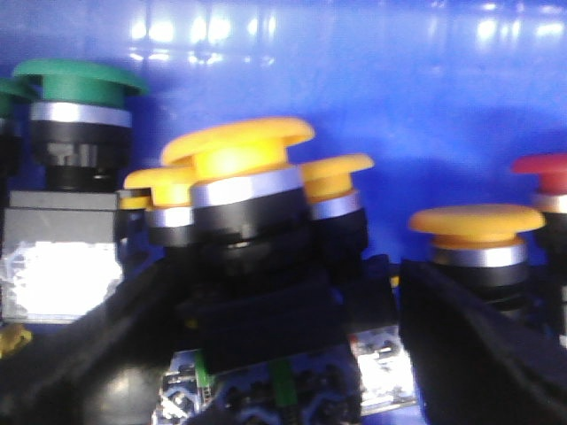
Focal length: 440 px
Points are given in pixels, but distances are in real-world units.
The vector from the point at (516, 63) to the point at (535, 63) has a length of 0.7 cm.
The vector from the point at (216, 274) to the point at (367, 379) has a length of 5.6 cm.
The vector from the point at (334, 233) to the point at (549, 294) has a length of 6.8 cm.
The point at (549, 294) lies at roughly 13.2 cm from the camera.
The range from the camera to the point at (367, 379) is 12.5 cm.
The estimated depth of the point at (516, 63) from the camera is 15.4 cm.
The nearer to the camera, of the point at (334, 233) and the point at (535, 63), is the point at (334, 233).
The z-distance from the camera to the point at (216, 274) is 10.4 cm.
